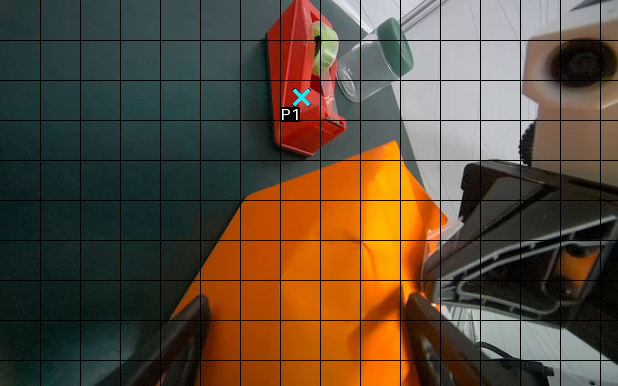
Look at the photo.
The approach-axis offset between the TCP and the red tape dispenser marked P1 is 17.7 centimetres.
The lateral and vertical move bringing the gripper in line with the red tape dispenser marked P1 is 0.2 centimetres left and 6.5 centimetres up.
